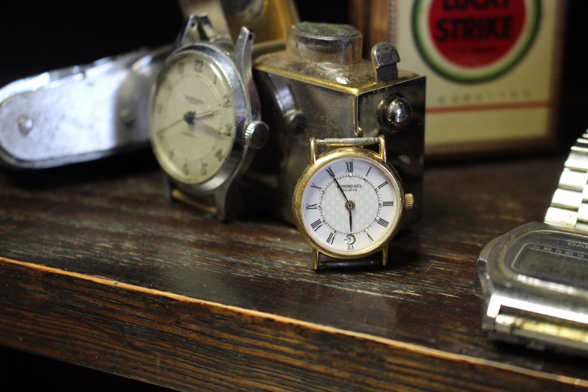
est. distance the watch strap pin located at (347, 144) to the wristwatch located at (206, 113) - 1.6 inches.
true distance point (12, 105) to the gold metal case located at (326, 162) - 3.5 inches.
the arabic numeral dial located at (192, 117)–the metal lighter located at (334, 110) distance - 1.5 inches.
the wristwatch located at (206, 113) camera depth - 8.0 inches.
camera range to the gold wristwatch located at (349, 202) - 7.1 inches.
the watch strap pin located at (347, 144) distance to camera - 7.1 inches.
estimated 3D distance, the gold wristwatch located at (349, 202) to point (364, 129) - 0.7 inches.
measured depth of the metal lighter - 7.4 inches.
